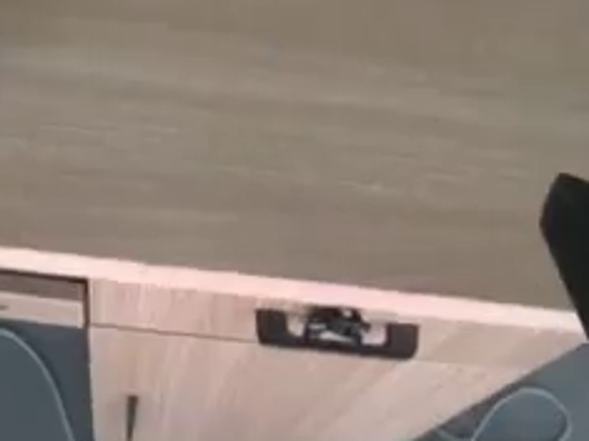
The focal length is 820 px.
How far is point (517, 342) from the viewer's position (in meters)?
0.559

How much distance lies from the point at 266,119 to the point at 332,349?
155 millimetres

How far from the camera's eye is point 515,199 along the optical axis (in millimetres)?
506

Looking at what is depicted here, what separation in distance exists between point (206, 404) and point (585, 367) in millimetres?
769

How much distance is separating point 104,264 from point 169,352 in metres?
0.175

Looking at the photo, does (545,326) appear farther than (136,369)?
No

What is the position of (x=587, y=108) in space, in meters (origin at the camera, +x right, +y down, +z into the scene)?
(0.178, -0.069, 0.547)

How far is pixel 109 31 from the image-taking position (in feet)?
1.636

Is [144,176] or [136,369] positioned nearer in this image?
[144,176]

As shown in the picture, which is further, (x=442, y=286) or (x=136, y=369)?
(x=136, y=369)

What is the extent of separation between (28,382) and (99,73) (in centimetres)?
70.1

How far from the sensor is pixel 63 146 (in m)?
0.458

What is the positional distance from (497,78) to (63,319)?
1.062 feet

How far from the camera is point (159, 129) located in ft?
1.562

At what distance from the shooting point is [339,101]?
0.511m

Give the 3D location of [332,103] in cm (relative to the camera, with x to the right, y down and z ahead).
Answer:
(2.0, -7.0, 50.9)

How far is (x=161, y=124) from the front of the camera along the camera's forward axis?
0.478m

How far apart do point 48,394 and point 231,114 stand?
0.711 m

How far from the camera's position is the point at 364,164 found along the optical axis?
495 mm

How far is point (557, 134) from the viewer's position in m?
0.534

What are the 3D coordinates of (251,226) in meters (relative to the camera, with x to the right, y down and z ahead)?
(-0.026, 0.004, 0.461)
